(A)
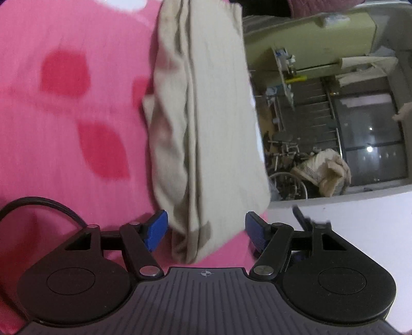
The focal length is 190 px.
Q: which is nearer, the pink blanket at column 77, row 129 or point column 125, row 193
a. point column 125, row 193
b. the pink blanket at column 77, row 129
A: b
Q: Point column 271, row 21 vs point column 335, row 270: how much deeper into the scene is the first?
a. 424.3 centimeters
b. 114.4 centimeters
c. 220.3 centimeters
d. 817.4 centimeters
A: b
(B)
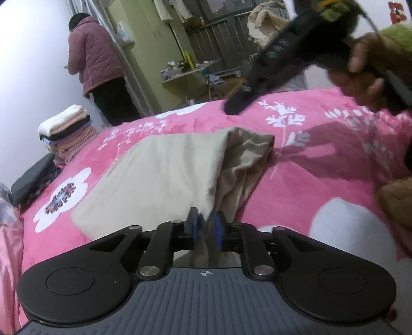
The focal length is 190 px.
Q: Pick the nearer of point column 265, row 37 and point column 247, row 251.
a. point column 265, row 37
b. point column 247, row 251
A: b
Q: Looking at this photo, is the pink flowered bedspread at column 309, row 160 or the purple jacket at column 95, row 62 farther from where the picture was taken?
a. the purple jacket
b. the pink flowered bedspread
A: a
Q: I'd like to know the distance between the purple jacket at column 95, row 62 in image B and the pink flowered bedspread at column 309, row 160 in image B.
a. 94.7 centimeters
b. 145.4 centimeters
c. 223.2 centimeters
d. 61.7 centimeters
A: b
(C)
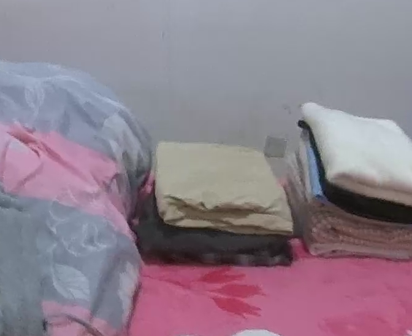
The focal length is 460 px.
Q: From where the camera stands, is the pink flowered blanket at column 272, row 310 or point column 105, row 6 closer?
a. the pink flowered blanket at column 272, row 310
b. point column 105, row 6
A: a
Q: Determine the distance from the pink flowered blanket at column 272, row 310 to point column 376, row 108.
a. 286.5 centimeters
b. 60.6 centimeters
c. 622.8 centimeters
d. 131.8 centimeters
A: d
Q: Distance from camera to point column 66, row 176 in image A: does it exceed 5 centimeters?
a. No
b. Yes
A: b
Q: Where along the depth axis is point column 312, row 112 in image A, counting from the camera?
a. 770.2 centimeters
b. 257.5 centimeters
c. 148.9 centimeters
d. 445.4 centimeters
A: b
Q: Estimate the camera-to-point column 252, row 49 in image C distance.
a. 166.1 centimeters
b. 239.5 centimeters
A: a
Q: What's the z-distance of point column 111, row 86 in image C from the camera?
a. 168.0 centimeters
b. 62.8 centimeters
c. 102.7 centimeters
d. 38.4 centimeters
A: a
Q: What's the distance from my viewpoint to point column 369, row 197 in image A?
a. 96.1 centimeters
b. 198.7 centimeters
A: a
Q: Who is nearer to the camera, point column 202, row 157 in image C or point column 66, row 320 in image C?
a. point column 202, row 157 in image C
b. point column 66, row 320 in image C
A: b
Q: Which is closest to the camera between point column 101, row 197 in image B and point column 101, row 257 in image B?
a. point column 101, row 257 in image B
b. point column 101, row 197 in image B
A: a
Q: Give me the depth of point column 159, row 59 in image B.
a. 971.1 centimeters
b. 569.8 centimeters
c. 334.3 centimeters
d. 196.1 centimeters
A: d
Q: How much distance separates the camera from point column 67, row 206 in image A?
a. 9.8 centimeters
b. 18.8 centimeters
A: a
